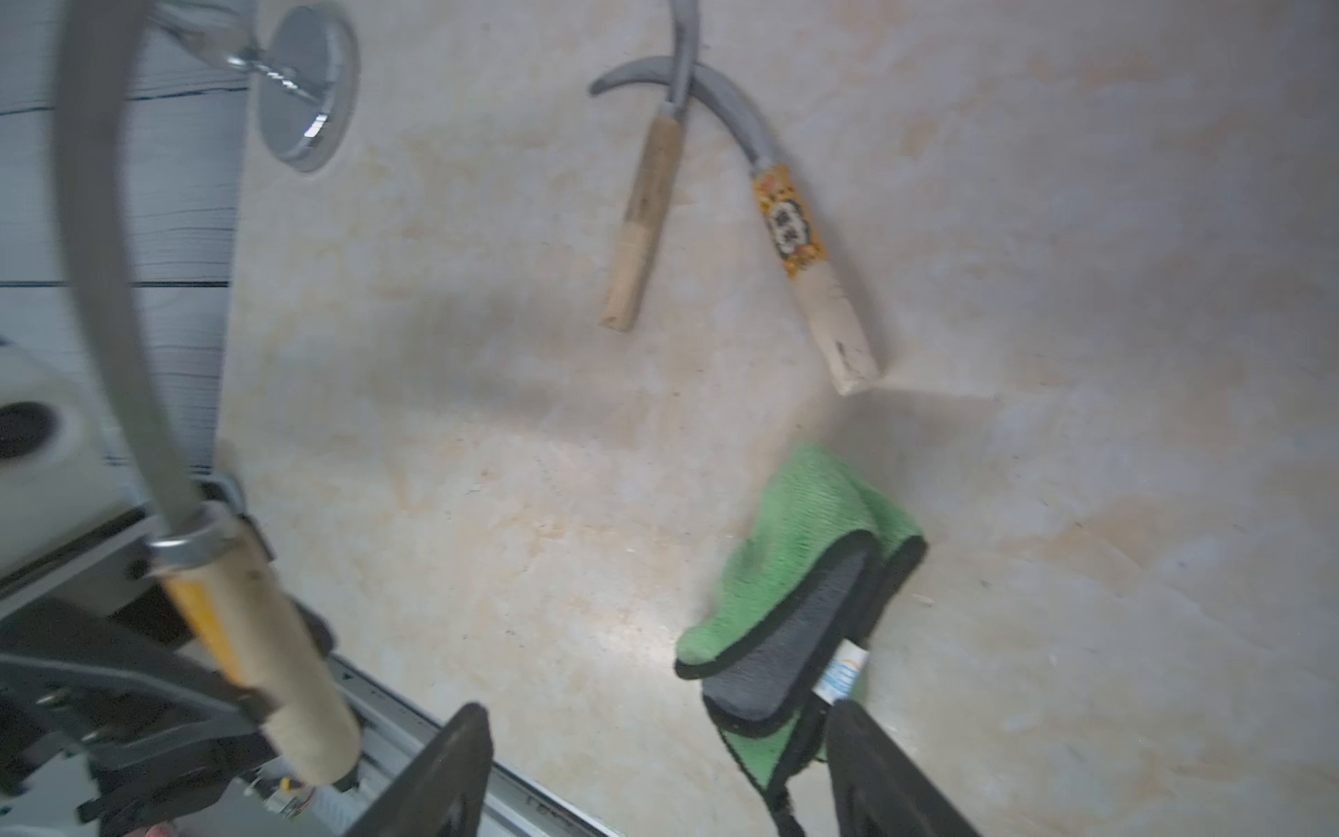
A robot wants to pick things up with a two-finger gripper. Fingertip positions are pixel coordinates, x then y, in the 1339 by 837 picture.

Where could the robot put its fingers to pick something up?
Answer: [[752, 244], [825, 195]]

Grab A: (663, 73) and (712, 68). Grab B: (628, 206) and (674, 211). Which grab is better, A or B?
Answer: B

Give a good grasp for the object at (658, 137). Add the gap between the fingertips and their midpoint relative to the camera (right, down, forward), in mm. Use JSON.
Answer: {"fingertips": [[627, 196], [680, 199]], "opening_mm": 40, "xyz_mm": [-5, -150, 306]}

